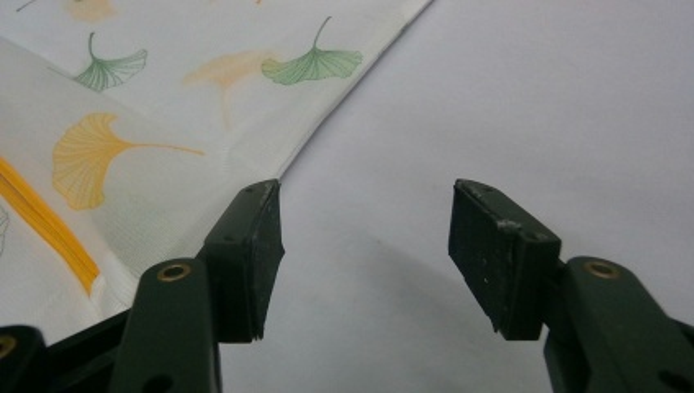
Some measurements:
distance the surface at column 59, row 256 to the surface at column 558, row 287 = 17.8 cm
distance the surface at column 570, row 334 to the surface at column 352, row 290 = 7.6 cm
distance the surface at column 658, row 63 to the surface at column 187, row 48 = 24.7 cm
